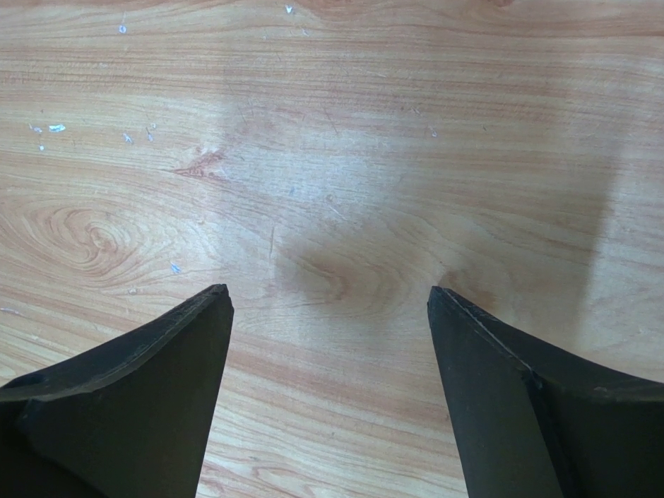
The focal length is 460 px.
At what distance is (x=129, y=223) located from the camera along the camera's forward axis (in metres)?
0.19

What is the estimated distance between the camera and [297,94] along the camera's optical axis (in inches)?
6.01

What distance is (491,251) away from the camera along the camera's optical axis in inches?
5.61

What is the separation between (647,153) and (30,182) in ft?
0.78

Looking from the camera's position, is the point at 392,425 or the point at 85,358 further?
the point at 392,425

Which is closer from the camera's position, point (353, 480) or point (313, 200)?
point (313, 200)

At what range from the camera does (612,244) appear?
130 mm

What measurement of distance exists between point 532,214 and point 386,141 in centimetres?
5.0

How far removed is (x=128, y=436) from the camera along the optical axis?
0.257 feet

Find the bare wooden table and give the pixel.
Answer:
[335, 152]

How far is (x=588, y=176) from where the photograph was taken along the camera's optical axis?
0.13 metres

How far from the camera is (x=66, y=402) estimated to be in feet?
0.20

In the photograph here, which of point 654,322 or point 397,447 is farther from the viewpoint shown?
point 397,447

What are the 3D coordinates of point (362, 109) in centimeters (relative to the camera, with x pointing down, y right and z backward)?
(-4.5, 1.0, -14.6)

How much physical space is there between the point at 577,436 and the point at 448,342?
0.07 m

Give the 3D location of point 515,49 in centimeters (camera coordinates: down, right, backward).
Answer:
(-5.7, 5.2, -12.8)

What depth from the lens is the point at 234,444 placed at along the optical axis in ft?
0.65

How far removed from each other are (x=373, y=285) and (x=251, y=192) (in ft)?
0.18
